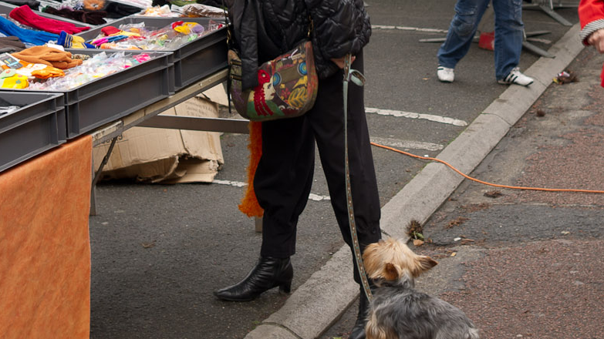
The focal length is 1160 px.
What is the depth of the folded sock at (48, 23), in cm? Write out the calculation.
Endpoints: (11, 10), (76, 33)
True size ~ 29.7 cm
Apparent size = sqrt((76 - 11)**2 + (33 - 10)**2) = 69 px
Distance from the camera = focal length * true size / apparent size = 1160 * 29.7 / 69 = 499.3 cm
